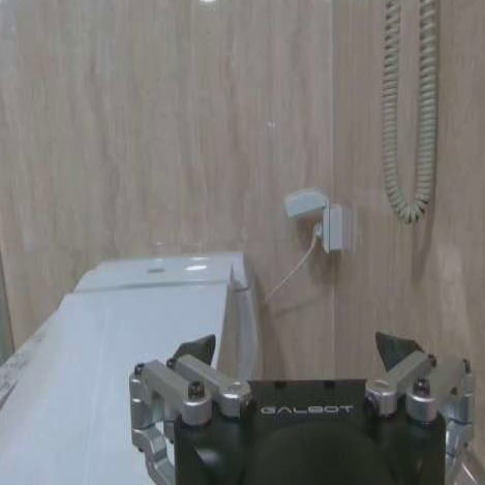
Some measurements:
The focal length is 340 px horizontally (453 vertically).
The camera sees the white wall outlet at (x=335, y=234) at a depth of 92.4 cm.
